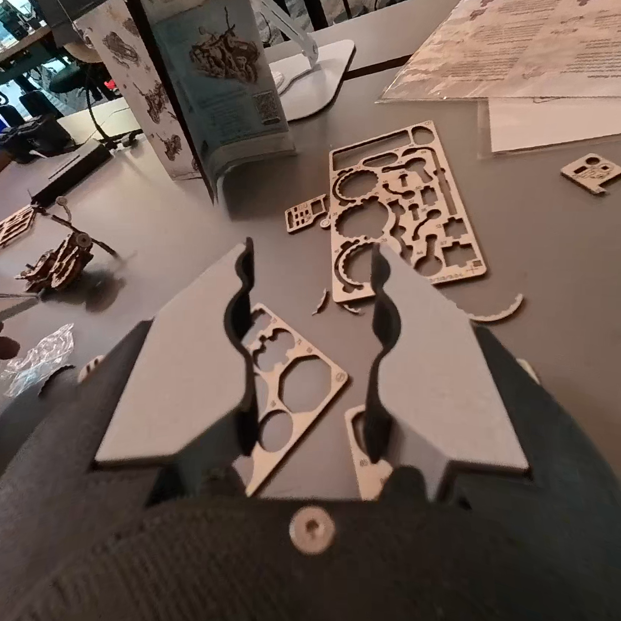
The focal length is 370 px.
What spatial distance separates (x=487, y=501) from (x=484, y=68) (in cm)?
36.8

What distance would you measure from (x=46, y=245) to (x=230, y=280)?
477 mm

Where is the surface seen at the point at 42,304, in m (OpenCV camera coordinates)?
(-0.275, -0.009, 0.383)

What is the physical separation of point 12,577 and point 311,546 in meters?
0.040

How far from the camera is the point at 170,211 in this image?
386 millimetres

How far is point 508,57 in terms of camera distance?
0.297 metres

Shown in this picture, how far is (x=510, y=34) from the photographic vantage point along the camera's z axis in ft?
1.027

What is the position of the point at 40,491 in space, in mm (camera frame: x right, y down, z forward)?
(-42, 28, 61)

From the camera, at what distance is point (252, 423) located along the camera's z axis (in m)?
0.080

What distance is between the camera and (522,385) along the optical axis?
0.253 feet

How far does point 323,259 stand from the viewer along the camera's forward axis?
260mm

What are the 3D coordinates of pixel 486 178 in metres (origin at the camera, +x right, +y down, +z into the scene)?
(0.120, -0.090, 0.239)

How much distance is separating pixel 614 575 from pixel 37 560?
0.255ft

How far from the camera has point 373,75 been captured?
0.373 meters

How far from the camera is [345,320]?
22.6 cm

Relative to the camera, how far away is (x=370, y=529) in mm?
53

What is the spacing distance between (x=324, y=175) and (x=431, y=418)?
0.279 metres
